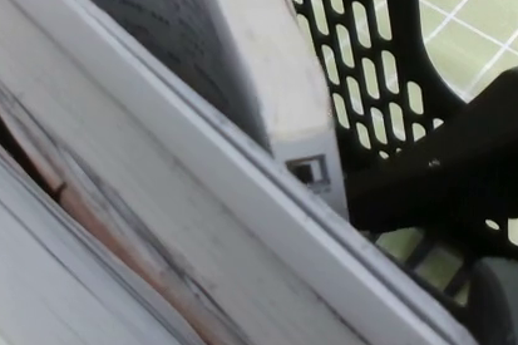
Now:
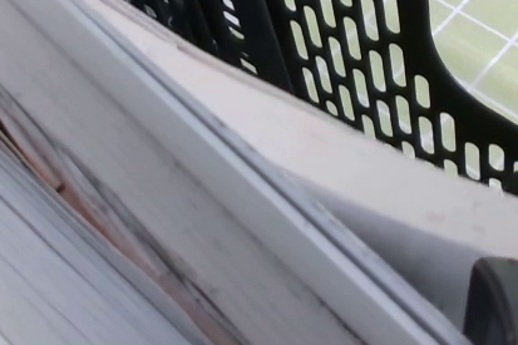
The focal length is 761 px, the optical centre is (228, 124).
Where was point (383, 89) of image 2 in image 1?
[376, 96]
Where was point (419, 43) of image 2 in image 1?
[411, 49]
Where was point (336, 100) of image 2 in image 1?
[331, 108]
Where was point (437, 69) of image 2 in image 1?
[428, 75]
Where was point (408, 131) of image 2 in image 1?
[402, 137]
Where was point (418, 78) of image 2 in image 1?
[411, 85]
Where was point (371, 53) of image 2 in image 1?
[364, 60]
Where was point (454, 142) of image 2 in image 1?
hidden
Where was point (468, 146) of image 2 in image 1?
hidden
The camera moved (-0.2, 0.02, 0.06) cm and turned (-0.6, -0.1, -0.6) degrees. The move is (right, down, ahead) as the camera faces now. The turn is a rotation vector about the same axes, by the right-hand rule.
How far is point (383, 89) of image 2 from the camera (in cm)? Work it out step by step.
Same point in image 1: (376, 96)
Lens distortion: small
With the camera's turn undone = (376, 96) rotated by (0.6, 0.1, 0.6) degrees = (378, 90)
Disparity in x = 378 − 383 = -5 px, too small to triangulate
Estimated depth ≈ 39.2 cm
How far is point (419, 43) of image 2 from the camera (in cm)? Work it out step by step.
Same point in image 1: (411, 49)
Lens distortion: small
With the camera's turn undone = (411, 49) rotated by (0.6, 0.1, 0.6) degrees = (413, 43)
Disparity in x = 413 − 419 = -6 px, too small to triangulate
Estimated depth ≈ 34.8 cm
